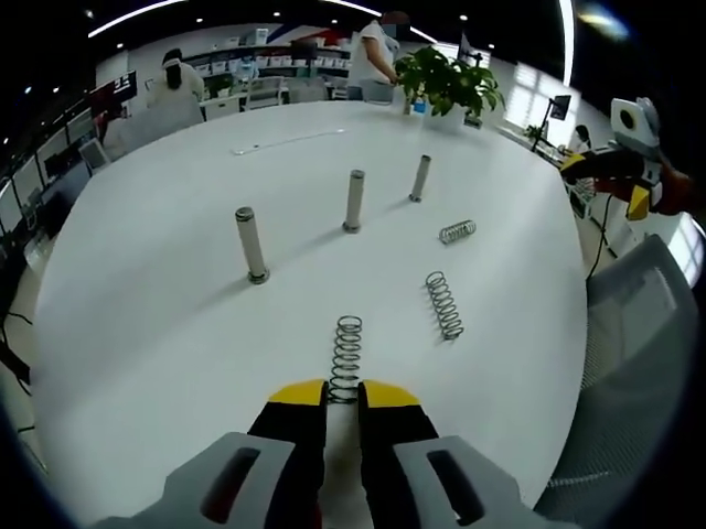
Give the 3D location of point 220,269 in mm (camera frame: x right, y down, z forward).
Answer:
(-104, -5, 170)

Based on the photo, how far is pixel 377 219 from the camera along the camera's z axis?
230 millimetres

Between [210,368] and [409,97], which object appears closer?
[210,368]

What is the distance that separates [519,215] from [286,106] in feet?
3.26

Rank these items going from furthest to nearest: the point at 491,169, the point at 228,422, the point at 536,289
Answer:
the point at 491,169, the point at 536,289, the point at 228,422

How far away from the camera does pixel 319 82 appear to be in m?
1.93

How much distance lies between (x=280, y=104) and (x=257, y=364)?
3.18 metres

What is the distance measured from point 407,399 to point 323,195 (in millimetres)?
227

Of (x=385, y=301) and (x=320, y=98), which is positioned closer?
(x=385, y=301)

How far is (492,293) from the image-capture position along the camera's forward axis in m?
0.18

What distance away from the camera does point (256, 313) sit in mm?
147

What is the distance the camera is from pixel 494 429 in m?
0.10

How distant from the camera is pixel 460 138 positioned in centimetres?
64.4

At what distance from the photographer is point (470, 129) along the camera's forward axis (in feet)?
3.05

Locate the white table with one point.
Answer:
(122,332)

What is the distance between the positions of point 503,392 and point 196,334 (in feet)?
0.70

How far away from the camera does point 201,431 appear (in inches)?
3.55

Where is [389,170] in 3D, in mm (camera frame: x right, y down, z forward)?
(64, -160, 326)
